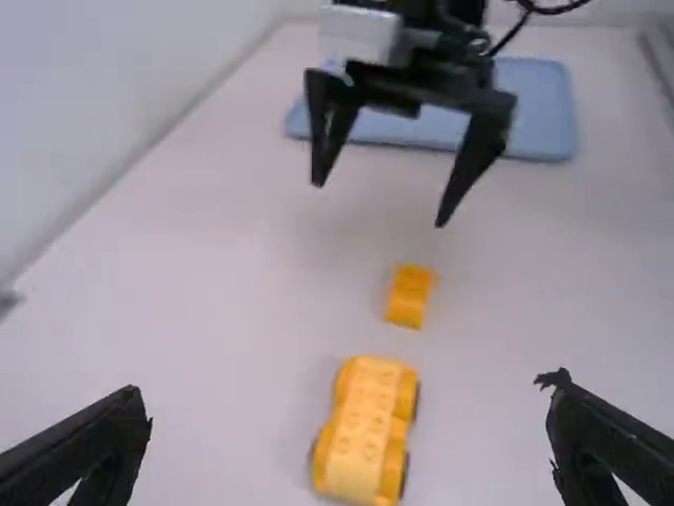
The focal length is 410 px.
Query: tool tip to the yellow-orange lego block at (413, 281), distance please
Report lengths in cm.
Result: approx. 25.9 centimeters
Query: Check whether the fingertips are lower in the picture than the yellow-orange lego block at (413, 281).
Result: yes
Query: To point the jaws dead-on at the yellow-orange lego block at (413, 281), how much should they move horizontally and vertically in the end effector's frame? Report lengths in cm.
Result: right by 5.6 centimeters, down by 9.9 centimeters
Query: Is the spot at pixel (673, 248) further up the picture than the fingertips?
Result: yes
